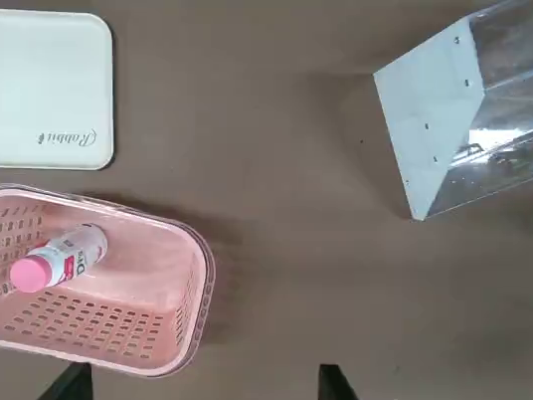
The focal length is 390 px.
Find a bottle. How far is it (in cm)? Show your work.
Location: (69, 254)
Endpoints: (49, 240), (68, 279)
Span in pixels = sqrt((68 - 49)^2 + (279 - 240)^2) = 43 px
Actual span: about 5.2 cm
Depth = focal length * actual span / span in pixels = 390 * 5.2 / 43 = 47.2 cm
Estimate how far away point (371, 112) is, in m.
0.59
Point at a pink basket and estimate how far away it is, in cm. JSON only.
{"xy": [132, 315], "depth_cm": 60.2}
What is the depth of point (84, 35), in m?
0.56
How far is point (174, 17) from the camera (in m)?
0.56
